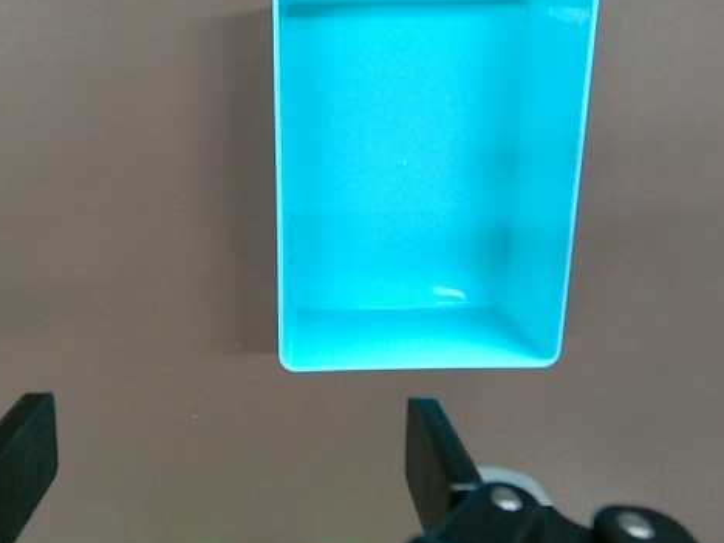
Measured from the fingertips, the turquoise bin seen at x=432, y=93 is 0.444m away.
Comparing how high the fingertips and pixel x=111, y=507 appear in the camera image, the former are higher.
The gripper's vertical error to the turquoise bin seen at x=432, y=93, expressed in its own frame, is 0.105m up.
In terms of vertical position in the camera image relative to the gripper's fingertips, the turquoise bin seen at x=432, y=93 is further up.
